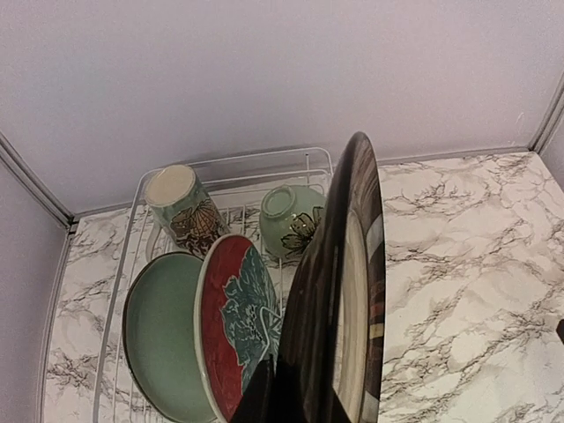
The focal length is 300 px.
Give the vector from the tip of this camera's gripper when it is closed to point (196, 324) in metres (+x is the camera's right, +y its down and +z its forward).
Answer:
(-0.066, 0.023, 0.102)

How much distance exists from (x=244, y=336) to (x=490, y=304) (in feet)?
1.209

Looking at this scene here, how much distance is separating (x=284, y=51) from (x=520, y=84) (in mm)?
476

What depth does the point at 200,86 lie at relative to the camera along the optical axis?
0.413 m

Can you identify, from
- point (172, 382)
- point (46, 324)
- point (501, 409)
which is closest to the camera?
point (172, 382)

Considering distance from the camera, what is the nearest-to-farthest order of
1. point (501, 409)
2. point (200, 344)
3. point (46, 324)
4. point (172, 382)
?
1. point (200, 344)
2. point (172, 382)
3. point (501, 409)
4. point (46, 324)

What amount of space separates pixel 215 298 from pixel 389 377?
26.0cm

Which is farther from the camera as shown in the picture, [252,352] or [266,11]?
[266,11]

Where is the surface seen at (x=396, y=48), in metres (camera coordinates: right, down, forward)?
(0.167, -0.259, 0.387)

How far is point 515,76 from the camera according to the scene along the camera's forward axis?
0.417 m

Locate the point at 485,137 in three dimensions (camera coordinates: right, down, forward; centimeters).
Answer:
(43.8, -17.8, 54.5)

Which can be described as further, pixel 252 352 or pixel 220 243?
pixel 252 352

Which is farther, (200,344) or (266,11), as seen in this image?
(266,11)

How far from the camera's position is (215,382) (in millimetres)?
196

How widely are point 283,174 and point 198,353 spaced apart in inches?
16.80

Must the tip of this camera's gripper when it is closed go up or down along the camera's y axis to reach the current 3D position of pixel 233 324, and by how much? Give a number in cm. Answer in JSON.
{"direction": "down", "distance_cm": 5.5}

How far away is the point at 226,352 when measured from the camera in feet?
0.827

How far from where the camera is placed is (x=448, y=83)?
438 mm

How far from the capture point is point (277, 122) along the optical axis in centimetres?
48.6

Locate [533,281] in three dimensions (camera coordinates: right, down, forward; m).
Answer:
(0.419, 0.109, 0.380)

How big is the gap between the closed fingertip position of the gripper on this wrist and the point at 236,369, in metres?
0.200

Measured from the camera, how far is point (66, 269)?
0.504 meters

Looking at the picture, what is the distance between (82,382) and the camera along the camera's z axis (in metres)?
0.368

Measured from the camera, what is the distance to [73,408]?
1.114ft

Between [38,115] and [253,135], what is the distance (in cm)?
40.6

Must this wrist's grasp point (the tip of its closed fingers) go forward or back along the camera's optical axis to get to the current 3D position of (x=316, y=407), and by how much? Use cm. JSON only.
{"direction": "back", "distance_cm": 3.0}

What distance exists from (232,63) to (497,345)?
0.571 metres
